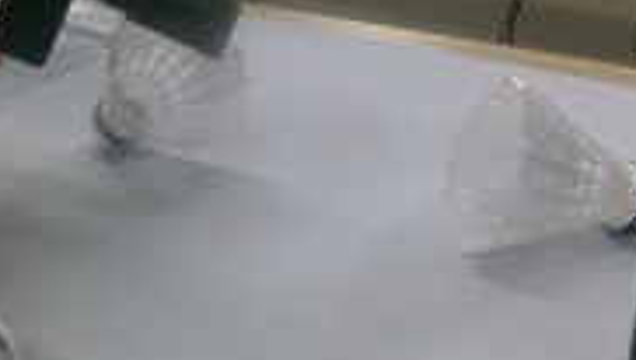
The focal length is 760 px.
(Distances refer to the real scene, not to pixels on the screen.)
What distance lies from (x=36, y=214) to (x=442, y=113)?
0.685 feet

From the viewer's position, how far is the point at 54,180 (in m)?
0.314

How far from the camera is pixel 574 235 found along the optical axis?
29.2 cm

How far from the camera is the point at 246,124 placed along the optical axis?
1.229ft

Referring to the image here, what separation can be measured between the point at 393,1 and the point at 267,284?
1469mm

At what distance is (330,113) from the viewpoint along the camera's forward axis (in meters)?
0.391

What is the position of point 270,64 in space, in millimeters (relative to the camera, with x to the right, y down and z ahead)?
(-30, -69, 459)

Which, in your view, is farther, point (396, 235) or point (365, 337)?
point (396, 235)

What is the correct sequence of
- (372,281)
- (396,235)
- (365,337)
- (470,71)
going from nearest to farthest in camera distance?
(365,337)
(372,281)
(396,235)
(470,71)

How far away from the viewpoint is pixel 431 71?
0.454 meters

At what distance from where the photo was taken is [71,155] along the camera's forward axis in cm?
33.7

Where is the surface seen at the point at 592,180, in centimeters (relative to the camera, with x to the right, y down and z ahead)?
(9.0, 0.0, 26.6)

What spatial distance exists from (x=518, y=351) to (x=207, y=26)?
15.3 cm

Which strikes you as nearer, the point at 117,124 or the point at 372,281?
the point at 372,281

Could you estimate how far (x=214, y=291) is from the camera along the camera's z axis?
0.249 metres

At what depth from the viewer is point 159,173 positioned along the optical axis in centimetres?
32.5

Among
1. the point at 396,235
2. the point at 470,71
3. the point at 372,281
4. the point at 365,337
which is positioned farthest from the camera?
the point at 470,71

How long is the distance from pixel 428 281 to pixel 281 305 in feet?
0.169

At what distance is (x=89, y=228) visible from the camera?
28.1 cm

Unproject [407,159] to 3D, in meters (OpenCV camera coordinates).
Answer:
(0.038, -0.009, 0.346)

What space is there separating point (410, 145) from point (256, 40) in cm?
18.0

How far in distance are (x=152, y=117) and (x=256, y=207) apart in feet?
0.190

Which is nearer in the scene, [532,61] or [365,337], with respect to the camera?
[365,337]
